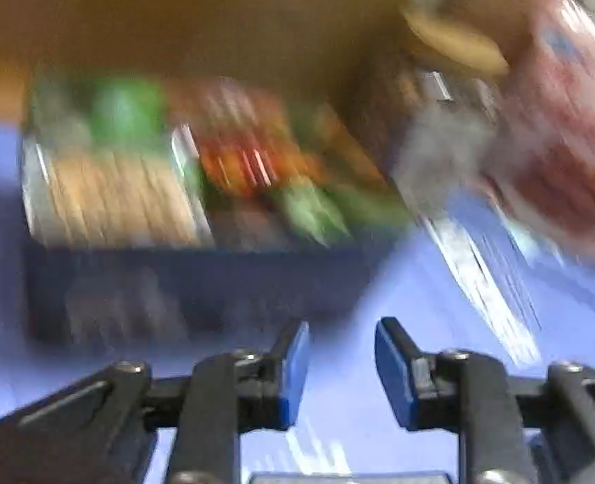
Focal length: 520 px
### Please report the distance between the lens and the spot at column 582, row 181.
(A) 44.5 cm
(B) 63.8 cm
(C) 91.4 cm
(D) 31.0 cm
(A) 44.5 cm

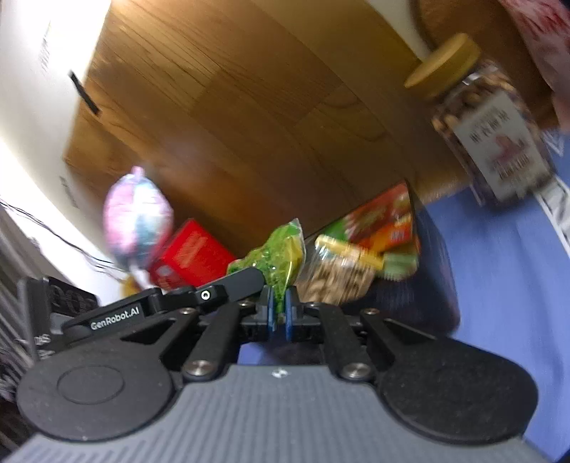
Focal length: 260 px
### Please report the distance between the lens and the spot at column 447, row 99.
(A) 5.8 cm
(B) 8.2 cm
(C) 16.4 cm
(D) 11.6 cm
(C) 16.4 cm

